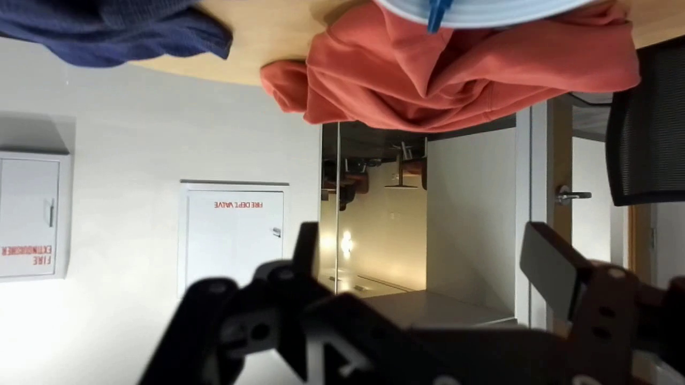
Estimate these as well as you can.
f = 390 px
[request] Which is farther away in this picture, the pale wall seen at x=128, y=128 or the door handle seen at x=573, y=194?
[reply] pale wall
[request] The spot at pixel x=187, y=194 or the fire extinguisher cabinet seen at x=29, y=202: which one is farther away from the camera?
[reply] spot at pixel x=187, y=194
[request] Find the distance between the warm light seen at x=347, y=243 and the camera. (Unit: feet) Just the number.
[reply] 16.8
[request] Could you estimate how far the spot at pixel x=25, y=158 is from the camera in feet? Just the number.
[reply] 7.3
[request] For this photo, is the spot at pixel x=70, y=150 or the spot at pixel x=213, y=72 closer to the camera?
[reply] spot at pixel x=213, y=72
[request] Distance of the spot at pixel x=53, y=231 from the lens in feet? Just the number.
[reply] 7.4
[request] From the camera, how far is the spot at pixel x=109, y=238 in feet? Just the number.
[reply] 8.0
